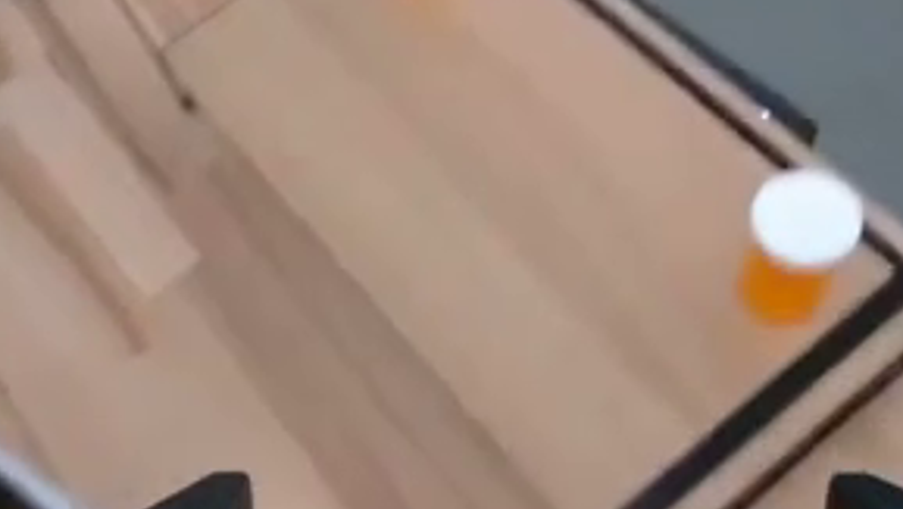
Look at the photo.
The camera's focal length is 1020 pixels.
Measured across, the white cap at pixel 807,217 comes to 4.4 cm.
